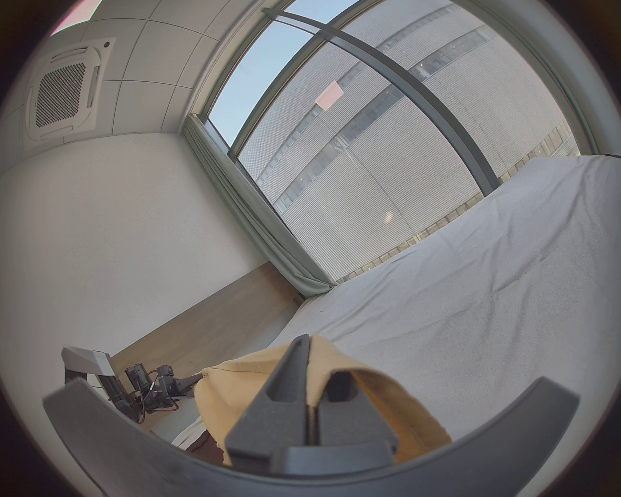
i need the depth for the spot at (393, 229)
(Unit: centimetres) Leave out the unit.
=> 109.0
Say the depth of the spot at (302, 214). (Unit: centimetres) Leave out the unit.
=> 138.0
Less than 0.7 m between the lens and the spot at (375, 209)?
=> No.
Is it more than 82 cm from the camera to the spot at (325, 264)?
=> Yes.
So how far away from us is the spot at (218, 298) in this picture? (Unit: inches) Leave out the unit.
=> 39.3
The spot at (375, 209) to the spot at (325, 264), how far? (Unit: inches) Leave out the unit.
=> 23.6
